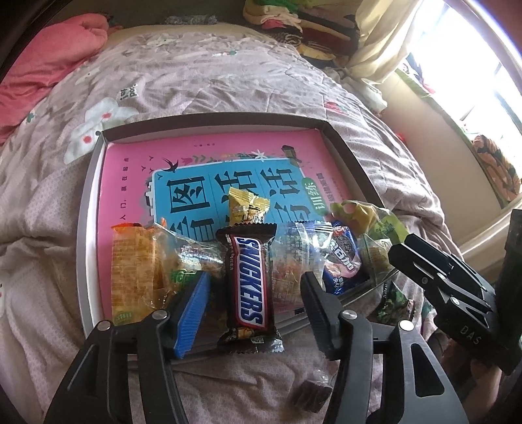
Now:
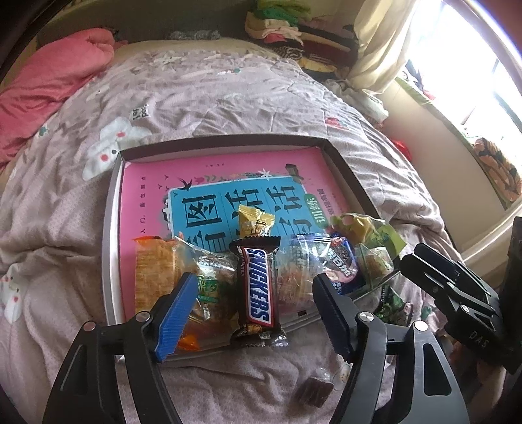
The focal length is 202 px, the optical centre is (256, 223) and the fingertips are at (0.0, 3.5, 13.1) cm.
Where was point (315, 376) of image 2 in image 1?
[312, 379]
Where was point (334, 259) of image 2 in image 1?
[336, 250]
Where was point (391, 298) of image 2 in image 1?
[393, 295]
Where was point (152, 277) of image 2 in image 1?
[130, 269]
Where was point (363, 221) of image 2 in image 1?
[367, 209]
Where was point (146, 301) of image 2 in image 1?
[123, 298]
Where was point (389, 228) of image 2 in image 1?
[394, 218]
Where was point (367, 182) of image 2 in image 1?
[369, 169]
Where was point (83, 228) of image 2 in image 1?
[59, 215]
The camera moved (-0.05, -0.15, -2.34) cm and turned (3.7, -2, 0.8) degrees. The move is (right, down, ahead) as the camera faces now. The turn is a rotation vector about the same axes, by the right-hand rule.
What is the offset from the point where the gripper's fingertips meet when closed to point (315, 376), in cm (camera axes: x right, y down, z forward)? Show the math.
Match in image 1: (312, 379)
Lens distortion: noticeable, but triangulation still works here
With the camera's turn undone = (312, 379) rotated by (-3.7, 2, -0.8) degrees = (325, 402)
Shift in y = 402 - 376 = 26 px
Pixels from centre = 402 - 223 = 179 px
Depth = (focal length * move down - pixels from centre * move ahead) / shift = (202 * (-0.15) - 179 * (-2.34)) / 26 = (-30.3 - (-418.86)) / 26 = 388.56 / 26 = 14.9 cm
Right of the camera ≈ 5.7 cm
Down from the camera ≈ 14.9 cm
Offset = (right, down, depth) - fingertips = (5.7, 14.9, 14.9) - (0.0, 3.5, 13.1) = (5.7, 11.4, 1.8) cm
Is that point where the fingertips would close? no
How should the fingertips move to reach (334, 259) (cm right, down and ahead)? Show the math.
Match in image 1: (336, 250)
Lens distortion: too large to triangulate
Depth ≈ 18.4 cm
Right of the camera ≈ 7.6 cm
Down from the camera ≈ 3.5 cm
Offset = (right, down, depth) - fingertips = (7.6, 3.5, 18.4) - (0.0, 3.5, 13.1) = (7.6, 0.0, 5.3) cm
Is that point where the fingertips would close? no
